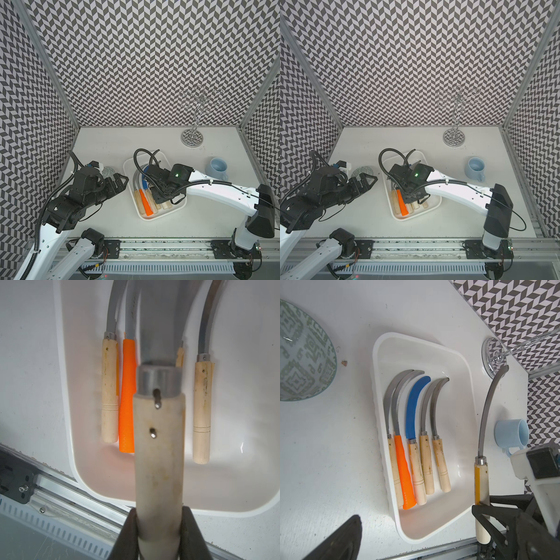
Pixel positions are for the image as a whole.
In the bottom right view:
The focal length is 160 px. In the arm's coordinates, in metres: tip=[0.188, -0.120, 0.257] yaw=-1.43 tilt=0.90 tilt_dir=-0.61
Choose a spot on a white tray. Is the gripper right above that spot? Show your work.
White tray: at (455, 415)
Going straight down, the gripper lands at: (341, 474)
Error right in the picture ~ 0.276 m
Error up in the picture ~ 0.134 m
Picture right, in the arm's axes = (cos(yaw), sin(yaw)) = (cos(-1.43), sin(-1.43)) = (0.140, -0.990)
Picture up, in the arm's axes = (-sin(yaw), cos(yaw)) = (0.990, 0.140)
Move = error right * picture right + error up * picture up = 0.276 * (0.140, -0.990) + 0.134 * (0.990, 0.140) = (0.171, -0.254) m
Target = tip + move = (0.188, -0.120) + (0.171, -0.254) = (0.359, -0.374) m
Length of the move = sqrt(0.171**2 + (-0.254)**2) = 0.306 m
Lined up (within 0.02 m)? 0.306 >= 0.02, so no
